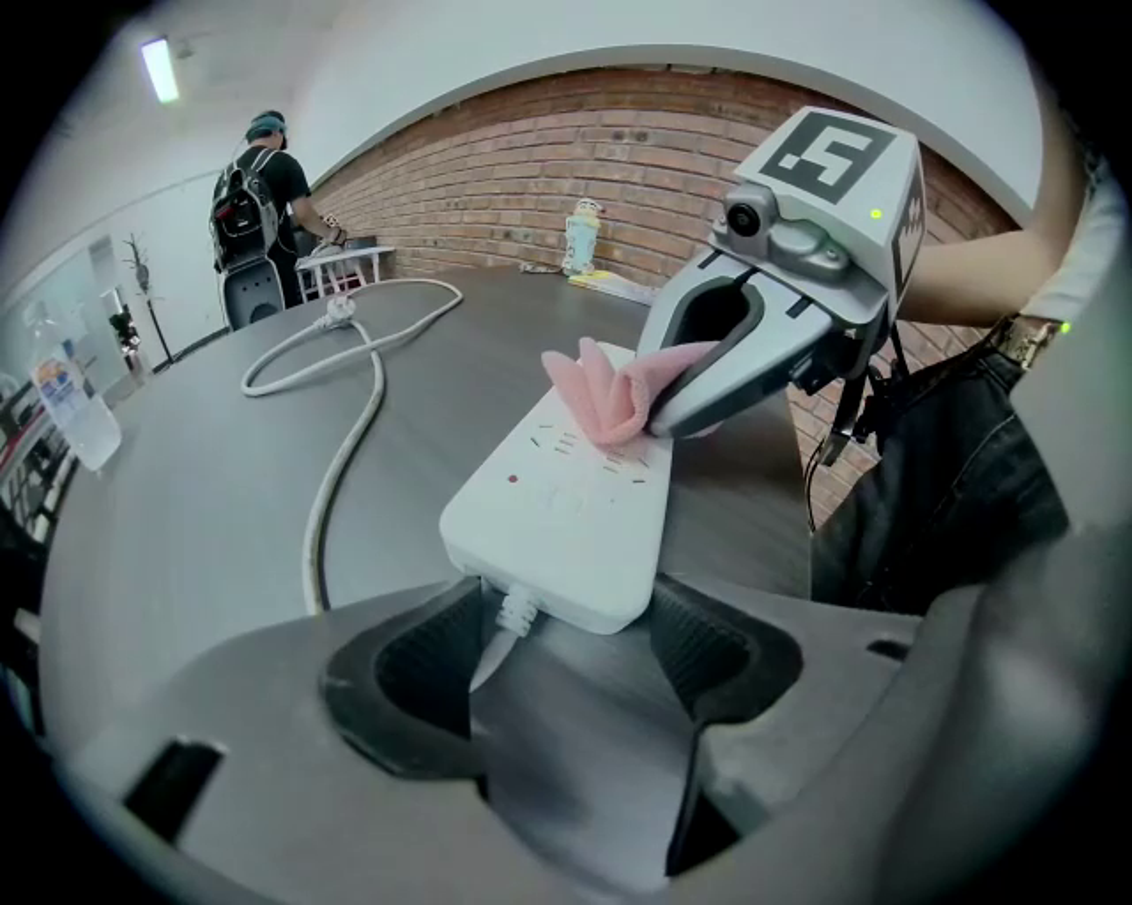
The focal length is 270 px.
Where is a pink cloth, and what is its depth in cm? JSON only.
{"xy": [614, 403], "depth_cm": 12.4}
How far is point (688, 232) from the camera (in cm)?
57.3
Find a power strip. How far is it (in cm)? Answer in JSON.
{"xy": [559, 520], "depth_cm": 10.2}
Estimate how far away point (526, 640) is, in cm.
9.1
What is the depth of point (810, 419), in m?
0.62
